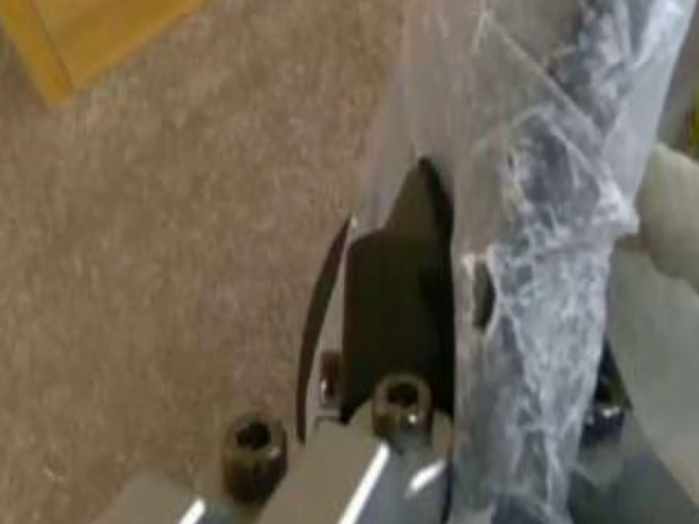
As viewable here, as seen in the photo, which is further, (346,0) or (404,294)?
(346,0)

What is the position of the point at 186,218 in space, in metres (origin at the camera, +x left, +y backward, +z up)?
(0.084, -0.393, 0.018)

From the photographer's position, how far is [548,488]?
9.6 cm

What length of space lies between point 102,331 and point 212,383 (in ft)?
0.194

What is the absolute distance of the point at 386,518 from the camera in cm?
9.2

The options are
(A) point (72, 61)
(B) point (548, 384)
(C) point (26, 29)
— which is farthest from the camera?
(A) point (72, 61)

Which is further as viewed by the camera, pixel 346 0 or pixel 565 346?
pixel 346 0

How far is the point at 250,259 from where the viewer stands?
389mm

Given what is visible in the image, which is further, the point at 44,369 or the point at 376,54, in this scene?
the point at 376,54

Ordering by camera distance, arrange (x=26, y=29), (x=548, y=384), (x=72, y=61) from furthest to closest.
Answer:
(x=72, y=61) → (x=26, y=29) → (x=548, y=384)

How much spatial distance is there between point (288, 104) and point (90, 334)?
137mm

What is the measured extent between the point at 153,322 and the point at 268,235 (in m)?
0.067

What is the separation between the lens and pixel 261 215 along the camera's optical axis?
1.294 ft

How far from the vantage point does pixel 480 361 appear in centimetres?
9.5

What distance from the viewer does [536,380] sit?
95mm

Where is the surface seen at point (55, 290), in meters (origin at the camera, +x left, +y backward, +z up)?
(0.148, -0.383, -0.010)

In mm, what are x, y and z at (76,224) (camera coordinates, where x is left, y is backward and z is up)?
(141, -392, 15)

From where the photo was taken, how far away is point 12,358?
1.230 feet

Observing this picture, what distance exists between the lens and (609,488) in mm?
98

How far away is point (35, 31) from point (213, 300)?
0.131m

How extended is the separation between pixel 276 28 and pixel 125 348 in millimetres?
155

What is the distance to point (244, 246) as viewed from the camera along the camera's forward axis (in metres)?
0.390
